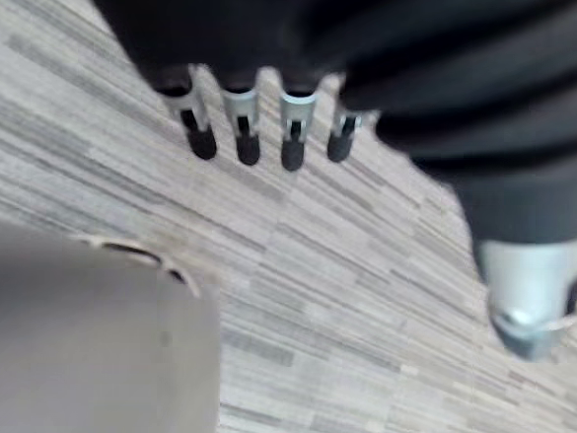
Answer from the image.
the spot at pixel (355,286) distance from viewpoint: 28.4 in.
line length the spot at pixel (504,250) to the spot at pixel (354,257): 22.2 in.
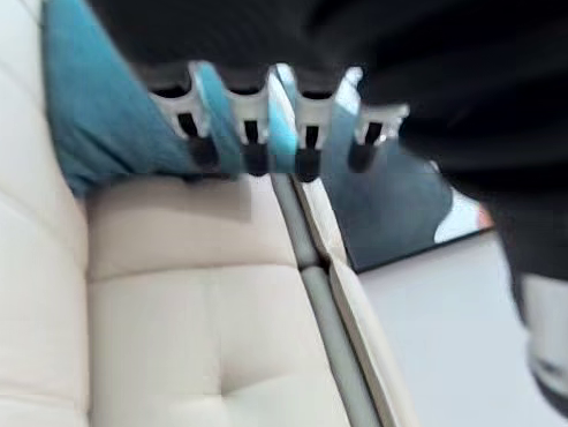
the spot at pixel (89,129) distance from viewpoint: 20.6 in.
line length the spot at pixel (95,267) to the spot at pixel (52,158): 6.4 in.
